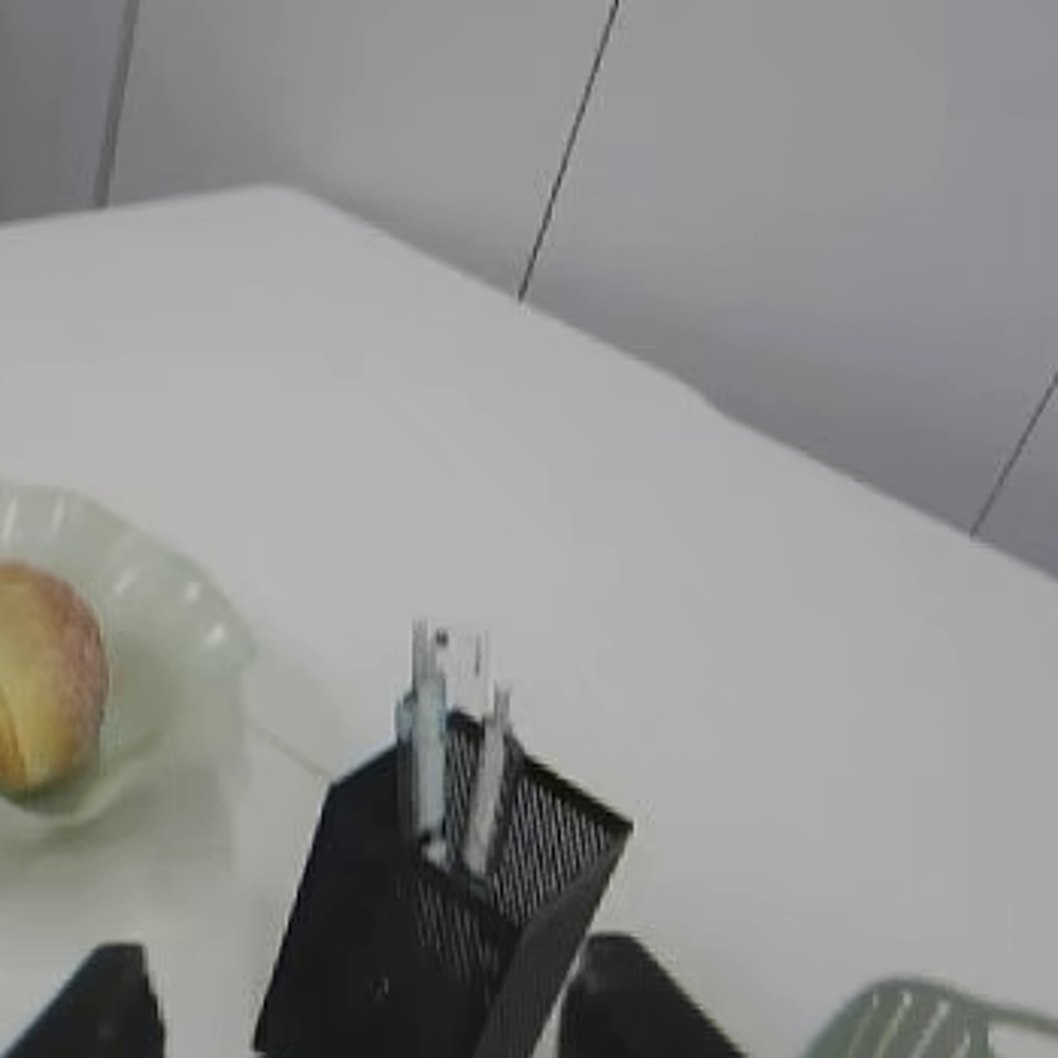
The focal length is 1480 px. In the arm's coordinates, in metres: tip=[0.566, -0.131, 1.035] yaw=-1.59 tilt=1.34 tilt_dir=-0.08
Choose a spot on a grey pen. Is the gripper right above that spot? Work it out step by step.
Grey pen: pixel (495, 756)
Going straight down, the gripper lands: below the picture
Offset right in the picture ≈ 0.107 m
Offset up in the picture ≈ 0.274 m
Picture right, in the arm's axes = (cos(yaw), sin(yaw)) = (cos(-1.59), sin(-1.59)) = (-0.019, -1.000)
Picture up, in the arm's axes = (-sin(yaw), cos(yaw)) = (1.000, -0.019)
Move = offset right · picture right + offset up · picture up = 0.107 · (-0.019, -1.000) + 0.274 · (1.000, -0.019) = (0.272, -0.112) m
Target = tip + move = (0.566, -0.131) + (0.272, -0.112) = (0.838, -0.243) m
Distance to move = √(0.272² + (-0.112)²) = 0.294 m
Lined up (within 0.02 m)? 0.294 ≥ 0.02, so no
